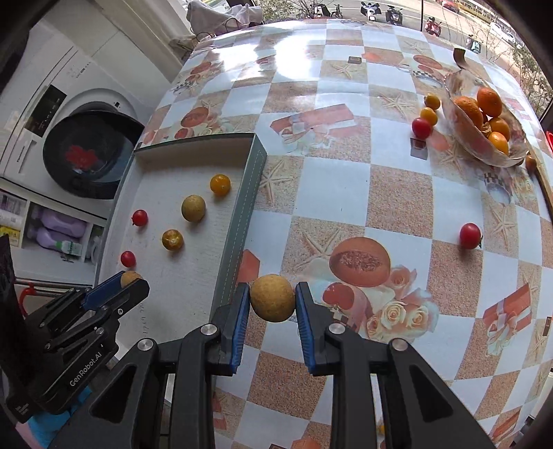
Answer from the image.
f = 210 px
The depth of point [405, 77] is 18.4 cm.
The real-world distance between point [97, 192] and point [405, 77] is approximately 104.8 cm.
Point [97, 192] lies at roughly 67.4 cm from the camera.
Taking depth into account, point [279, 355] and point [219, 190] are 16.8 cm apart.
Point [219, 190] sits 20.6 cm from the camera.
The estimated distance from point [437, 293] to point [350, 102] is 22.1 cm.
